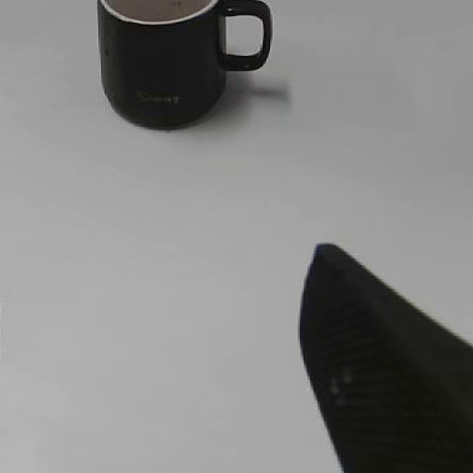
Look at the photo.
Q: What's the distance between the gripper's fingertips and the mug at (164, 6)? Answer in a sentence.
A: The mug at (164, 6) sits 345 mm from the gripper's fingertips.
